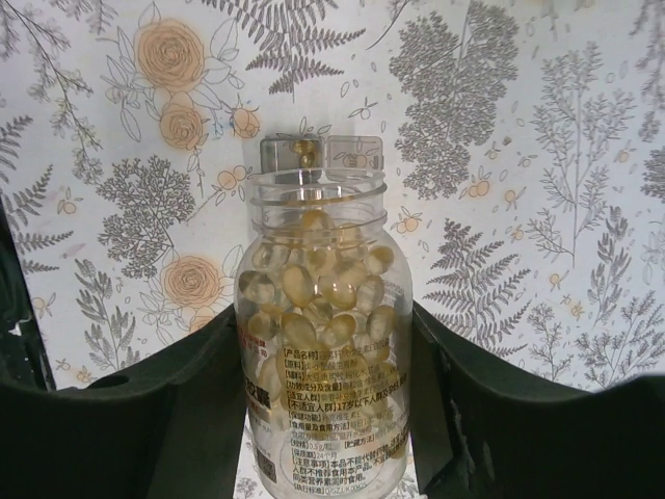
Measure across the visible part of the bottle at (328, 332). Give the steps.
Real size ≈ 4.6 cm
Endpoints: (239, 332), (409, 332)
Size in pixels = 409 - 239 = 170 px
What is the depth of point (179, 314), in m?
0.297
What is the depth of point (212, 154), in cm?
26.5
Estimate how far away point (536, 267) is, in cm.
33.3
